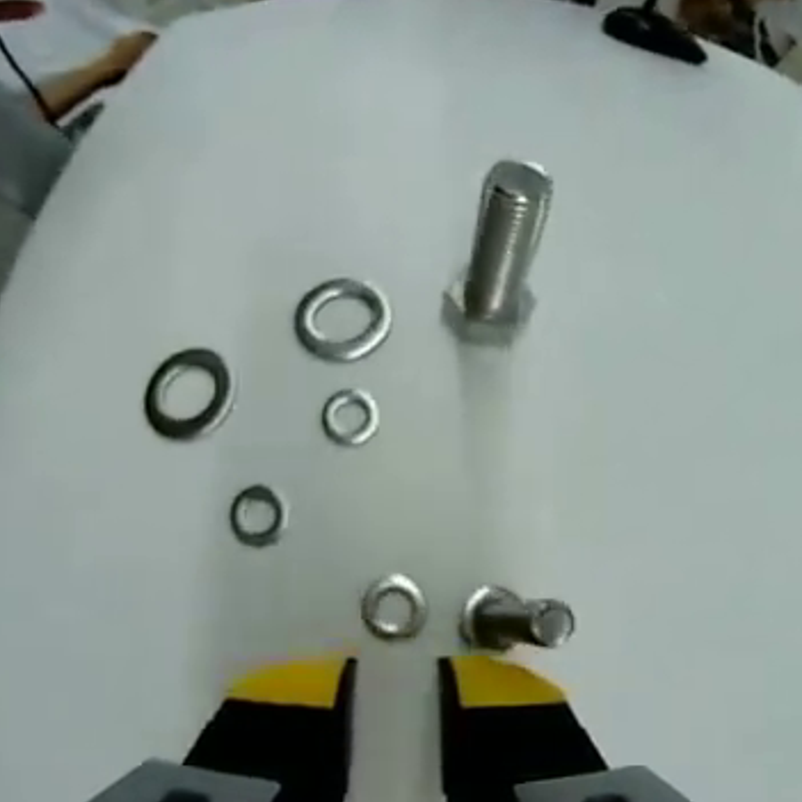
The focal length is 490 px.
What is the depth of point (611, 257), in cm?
18.0
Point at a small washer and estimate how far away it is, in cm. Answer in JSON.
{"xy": [396, 608], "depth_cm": 13.7}
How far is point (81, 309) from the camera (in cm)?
18.3
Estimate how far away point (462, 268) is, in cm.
17.8
